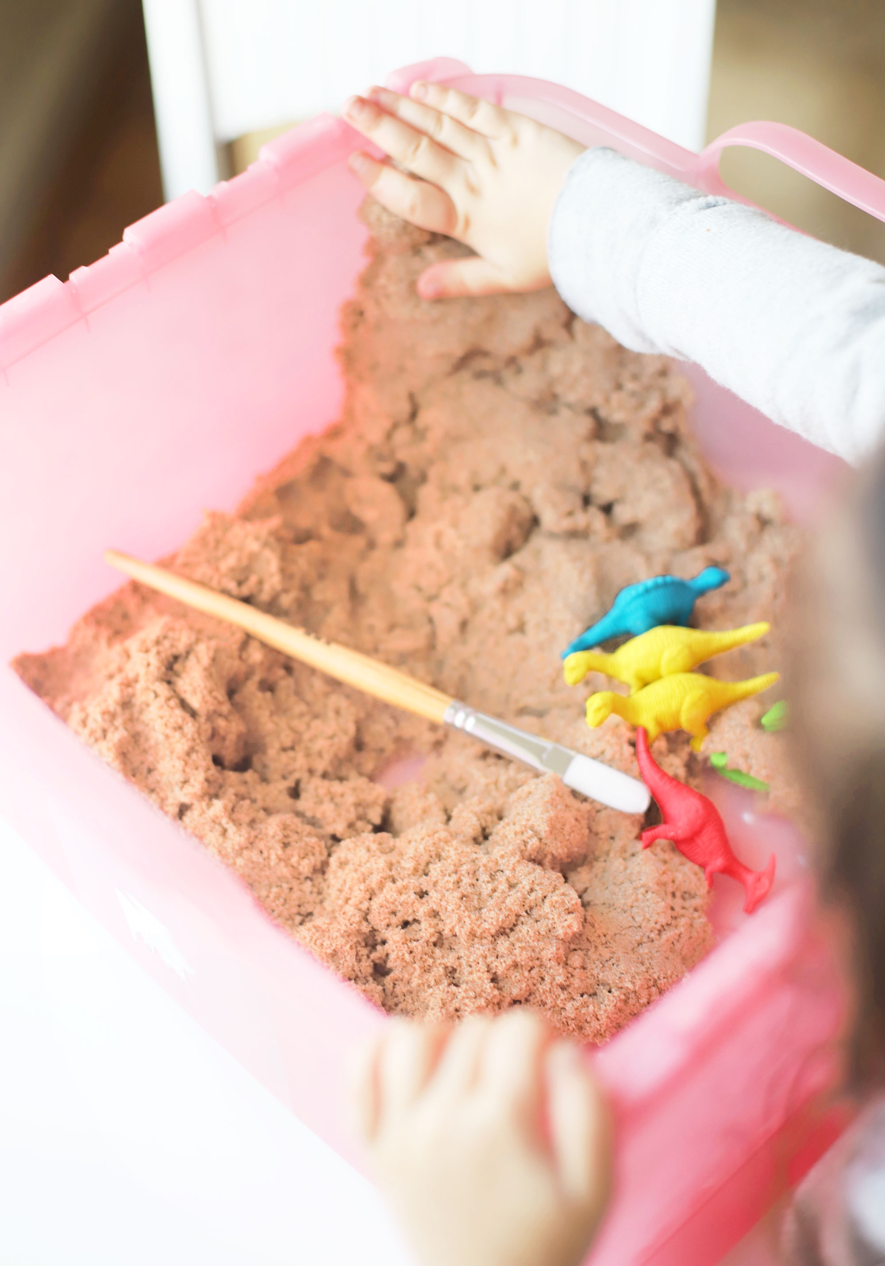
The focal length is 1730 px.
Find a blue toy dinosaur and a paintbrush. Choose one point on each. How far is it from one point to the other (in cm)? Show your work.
Blue toy dinosaur: pixel (650, 607), depth: about 50.0 cm
Paintbrush: pixel (398, 686), depth: about 48.8 cm
Difference in the image plane: about 7.6 cm
Depth difference = 50.0 - 48.8 = 1.2 cm
Straight-line distance = sqrt(difference in the image plane^2 + depth difference^2) = sqrt(7.6^2 + 1.2^2) = 7.7 cm
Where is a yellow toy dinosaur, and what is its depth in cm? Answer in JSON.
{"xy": [657, 654], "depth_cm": 49.0}
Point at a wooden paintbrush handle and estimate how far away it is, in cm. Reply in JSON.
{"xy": [293, 641], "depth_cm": 49.9}
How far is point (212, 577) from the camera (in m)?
0.52
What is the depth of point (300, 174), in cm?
50.6
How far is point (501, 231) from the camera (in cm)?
50.9
